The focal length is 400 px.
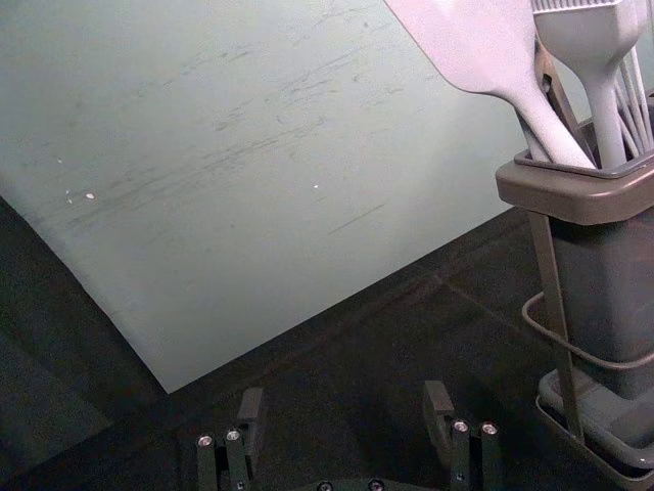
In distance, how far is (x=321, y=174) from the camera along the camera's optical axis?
0.70m

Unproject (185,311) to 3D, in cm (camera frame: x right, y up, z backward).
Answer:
(-24.8, -12.5, -69.5)

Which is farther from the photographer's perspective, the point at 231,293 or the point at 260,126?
the point at 231,293

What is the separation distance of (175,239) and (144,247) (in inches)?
1.88

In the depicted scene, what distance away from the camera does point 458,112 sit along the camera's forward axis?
0.75 meters

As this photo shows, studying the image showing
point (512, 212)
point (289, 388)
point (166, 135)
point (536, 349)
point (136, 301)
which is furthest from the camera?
point (136, 301)

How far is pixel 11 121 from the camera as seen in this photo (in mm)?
536

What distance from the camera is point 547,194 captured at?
16.7 centimetres

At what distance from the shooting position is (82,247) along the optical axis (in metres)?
0.61

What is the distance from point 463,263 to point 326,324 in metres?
0.15

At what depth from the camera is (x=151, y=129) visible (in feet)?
1.95

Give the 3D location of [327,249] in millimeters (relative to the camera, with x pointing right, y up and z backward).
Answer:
(-2, -18, -748)

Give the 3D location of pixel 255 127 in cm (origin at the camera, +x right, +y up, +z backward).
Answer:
(-11.6, 17.9, -64.2)

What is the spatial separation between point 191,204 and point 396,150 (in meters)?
0.37

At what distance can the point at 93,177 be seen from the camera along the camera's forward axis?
1.929ft

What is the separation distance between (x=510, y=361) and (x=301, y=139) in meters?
0.48

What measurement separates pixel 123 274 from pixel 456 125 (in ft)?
2.11

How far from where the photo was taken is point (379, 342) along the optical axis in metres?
0.37

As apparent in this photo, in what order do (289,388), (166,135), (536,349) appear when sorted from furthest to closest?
1. (166,135)
2. (289,388)
3. (536,349)

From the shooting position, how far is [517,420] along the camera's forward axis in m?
0.28

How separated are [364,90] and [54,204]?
0.51 metres

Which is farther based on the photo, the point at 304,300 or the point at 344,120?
the point at 304,300

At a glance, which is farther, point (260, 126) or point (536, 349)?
point (260, 126)
